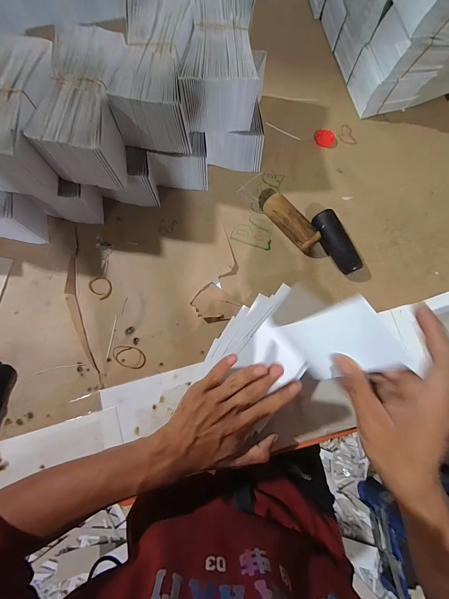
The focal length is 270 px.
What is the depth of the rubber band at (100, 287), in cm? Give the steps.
Opposite edges: (88, 288), (112, 288)
Real span: about 3.6 cm
Apparent span = 112 - 88 = 24 px
Distance = focal length * real span / apparent span = 270 * 3.6 / 24 = 40.5 cm
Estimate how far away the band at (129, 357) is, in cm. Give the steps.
Opposite edges: (113, 357), (146, 357)
Real span: about 4.8 cm
Apparent span = 146 - 113 = 33 px
Distance = focal length * real span / apparent span = 270 * 4.8 / 33 = 39.3 cm
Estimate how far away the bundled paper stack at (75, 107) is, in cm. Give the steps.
Opposite edges: (75, 25), (76, 183)
Real span: about 20.6 cm
Apparent span = sqrt((76 - 75)^2 + (183 - 25)^2) = 158 px
Distance = focal length * real span / apparent span = 270 * 20.6 / 158 = 35.2 cm
